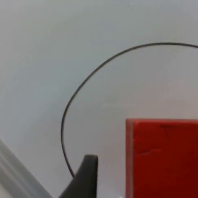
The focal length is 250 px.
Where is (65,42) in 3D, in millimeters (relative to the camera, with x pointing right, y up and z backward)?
(-21, 36, -161)

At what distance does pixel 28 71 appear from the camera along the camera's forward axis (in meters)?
0.160

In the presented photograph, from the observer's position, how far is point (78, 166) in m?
0.154

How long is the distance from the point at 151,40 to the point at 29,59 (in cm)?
7.8

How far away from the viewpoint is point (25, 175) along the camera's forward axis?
154mm

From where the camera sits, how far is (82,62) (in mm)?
160

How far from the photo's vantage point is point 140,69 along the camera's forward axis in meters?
0.159

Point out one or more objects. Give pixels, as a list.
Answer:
- red cube (177, 158)

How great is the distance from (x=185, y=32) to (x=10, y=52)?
111 millimetres

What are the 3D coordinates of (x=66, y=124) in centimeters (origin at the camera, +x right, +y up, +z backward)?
(-2.0, -1.6, -15.6)

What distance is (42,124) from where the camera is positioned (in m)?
0.157

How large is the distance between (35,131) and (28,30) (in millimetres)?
64

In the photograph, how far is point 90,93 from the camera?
158 millimetres

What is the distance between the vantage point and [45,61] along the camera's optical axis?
16.0 cm
